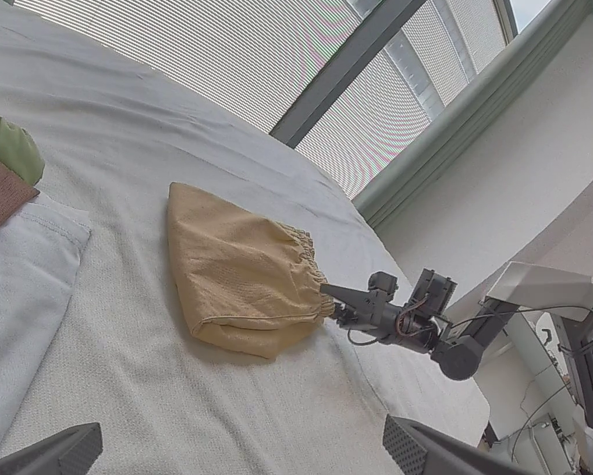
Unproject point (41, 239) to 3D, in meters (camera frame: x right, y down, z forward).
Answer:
(-0.209, -0.004, 0.194)

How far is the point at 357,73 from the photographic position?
4.720 feet

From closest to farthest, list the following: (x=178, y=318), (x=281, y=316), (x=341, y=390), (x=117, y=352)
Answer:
1. (x=117, y=352)
2. (x=178, y=318)
3. (x=281, y=316)
4. (x=341, y=390)

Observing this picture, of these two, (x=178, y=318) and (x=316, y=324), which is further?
(x=316, y=324)

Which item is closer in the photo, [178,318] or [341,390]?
[178,318]

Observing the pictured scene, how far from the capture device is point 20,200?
195 mm

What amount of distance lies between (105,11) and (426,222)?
7.179 feet

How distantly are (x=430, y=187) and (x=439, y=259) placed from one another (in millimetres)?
522

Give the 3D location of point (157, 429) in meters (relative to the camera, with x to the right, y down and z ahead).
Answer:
(-0.104, 0.150, 0.189)

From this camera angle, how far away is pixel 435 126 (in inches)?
72.54

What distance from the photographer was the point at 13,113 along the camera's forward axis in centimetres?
29.1

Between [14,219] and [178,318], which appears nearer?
[14,219]

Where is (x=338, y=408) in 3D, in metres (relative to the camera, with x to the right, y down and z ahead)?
(0.065, 0.229, 0.374)

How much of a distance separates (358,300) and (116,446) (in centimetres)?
34.8

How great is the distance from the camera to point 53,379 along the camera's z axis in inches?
6.18

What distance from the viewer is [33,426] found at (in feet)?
0.406

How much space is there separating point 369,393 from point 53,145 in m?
0.599

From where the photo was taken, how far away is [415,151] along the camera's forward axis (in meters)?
1.902

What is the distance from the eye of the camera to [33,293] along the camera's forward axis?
0.550 ft

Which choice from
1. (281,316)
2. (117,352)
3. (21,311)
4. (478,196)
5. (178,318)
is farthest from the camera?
(478,196)

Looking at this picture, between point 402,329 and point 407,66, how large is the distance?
1614 mm

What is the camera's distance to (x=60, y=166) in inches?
11.92

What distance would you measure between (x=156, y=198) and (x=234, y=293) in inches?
7.65
